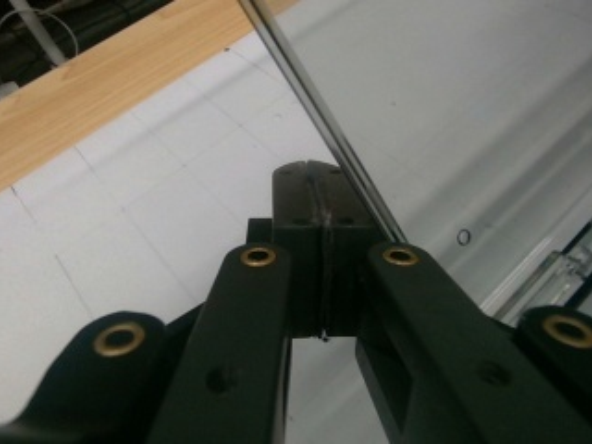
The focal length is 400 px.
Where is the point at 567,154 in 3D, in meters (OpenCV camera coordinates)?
(0.100, -0.025, 0.150)

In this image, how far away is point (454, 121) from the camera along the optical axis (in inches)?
6.48

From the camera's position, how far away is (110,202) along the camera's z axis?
0.16 meters

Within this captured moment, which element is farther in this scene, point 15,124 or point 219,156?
point 15,124

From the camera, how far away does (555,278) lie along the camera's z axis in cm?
12.7

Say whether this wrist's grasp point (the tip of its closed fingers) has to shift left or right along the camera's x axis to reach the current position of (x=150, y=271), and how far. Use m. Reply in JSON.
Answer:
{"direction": "left", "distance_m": 0.054}

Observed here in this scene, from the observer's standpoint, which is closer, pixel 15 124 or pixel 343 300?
pixel 343 300

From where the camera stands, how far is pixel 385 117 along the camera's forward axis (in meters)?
0.17

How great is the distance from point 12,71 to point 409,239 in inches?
63.80

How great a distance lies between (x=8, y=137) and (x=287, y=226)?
0.686 ft

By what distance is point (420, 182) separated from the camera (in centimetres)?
15.1

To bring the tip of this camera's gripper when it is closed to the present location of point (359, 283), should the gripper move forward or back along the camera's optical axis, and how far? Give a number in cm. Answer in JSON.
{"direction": "back", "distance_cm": 2.0}

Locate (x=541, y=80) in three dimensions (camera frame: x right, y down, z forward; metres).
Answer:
(0.103, -0.060, 0.171)

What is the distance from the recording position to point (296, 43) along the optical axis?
7.96 inches

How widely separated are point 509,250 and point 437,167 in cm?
4.0

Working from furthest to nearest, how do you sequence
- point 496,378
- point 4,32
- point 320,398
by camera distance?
point 4,32
point 320,398
point 496,378

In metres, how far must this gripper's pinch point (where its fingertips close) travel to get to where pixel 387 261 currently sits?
0.04

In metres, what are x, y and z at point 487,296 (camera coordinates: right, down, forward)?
(0.060, 0.023, 0.126)

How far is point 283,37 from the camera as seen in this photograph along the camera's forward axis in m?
0.21

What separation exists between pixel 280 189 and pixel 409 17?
0.485 ft

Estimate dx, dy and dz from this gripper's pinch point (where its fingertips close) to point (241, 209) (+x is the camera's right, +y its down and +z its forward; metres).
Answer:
(-0.023, 0.000, 0.046)

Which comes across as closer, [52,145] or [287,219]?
[287,219]

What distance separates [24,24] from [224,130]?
1.48 meters

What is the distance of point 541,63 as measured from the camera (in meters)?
0.18

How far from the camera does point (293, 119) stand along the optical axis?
17.5cm

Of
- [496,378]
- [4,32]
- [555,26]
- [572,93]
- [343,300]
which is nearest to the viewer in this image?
[496,378]

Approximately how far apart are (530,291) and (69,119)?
235mm
